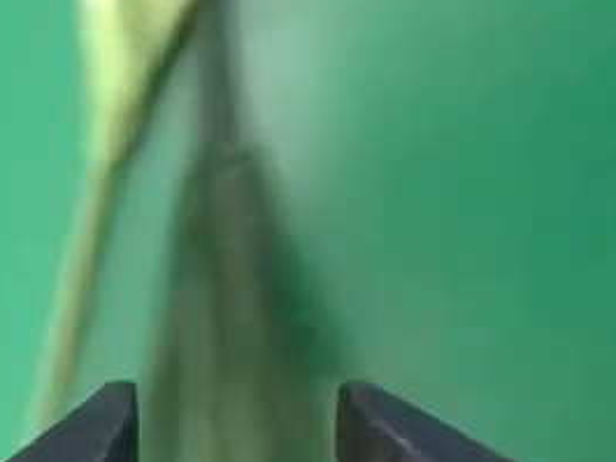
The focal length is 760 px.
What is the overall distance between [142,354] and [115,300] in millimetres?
16

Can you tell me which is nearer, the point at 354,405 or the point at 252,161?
the point at 354,405

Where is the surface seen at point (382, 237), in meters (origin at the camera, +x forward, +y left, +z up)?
(0.187, -0.017, -0.002)

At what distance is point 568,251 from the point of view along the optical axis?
18.3cm

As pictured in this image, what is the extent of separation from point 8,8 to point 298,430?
12.9cm

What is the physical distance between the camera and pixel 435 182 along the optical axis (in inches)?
7.32

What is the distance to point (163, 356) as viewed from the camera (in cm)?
18.4

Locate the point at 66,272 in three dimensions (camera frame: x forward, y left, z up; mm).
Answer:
(189, 63, -11)

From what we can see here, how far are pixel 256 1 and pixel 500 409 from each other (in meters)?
0.113

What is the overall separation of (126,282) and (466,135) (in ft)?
0.290

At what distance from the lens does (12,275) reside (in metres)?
0.192

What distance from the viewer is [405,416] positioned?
9.4cm

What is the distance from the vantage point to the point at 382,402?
99 millimetres

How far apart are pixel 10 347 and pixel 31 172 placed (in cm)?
4.8

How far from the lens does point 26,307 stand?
193 millimetres

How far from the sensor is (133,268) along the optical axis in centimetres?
18.6

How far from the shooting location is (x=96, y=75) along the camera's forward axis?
17.8 centimetres

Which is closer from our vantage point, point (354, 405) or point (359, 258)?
point (354, 405)

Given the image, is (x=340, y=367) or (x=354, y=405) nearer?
(x=354, y=405)

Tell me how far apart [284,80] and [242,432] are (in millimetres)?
86

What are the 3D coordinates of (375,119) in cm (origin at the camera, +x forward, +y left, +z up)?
(18.6, -1.5, 2.6)
